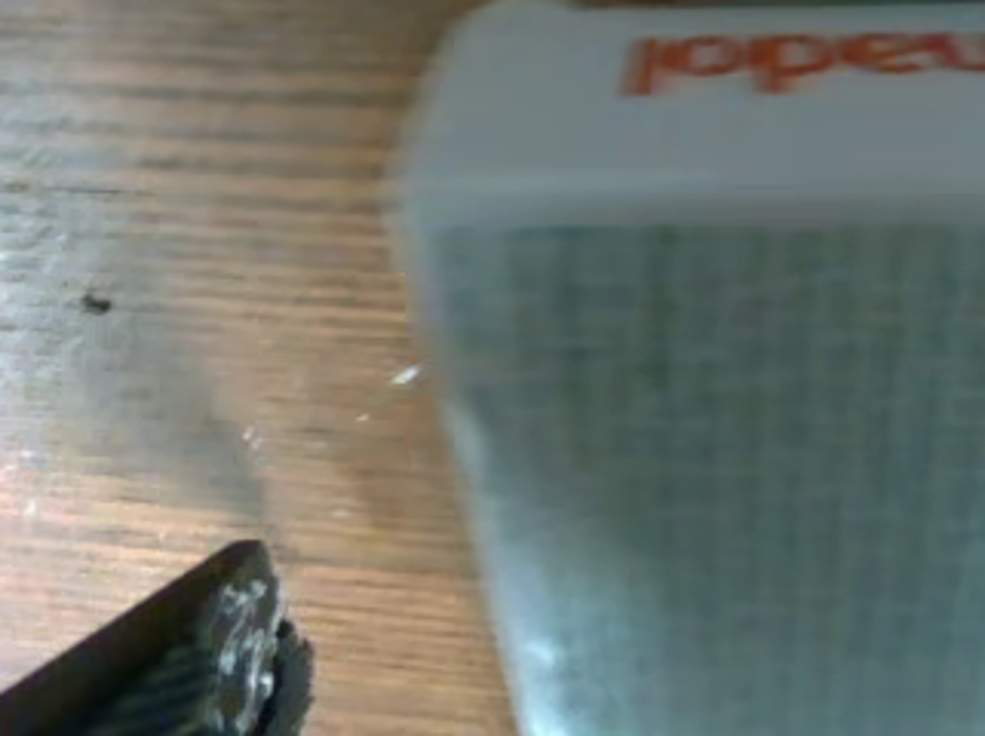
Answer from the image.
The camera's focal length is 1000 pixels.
Input: Is the gripper currently to the right of the white box at (940, 299), so that it must move left? (yes/no)
Output: No
Input: Does pointing the jaws straight at the white box at (940, 299) require an upward or a downward shift in the gripper camera image?
Output: Move up in the image.
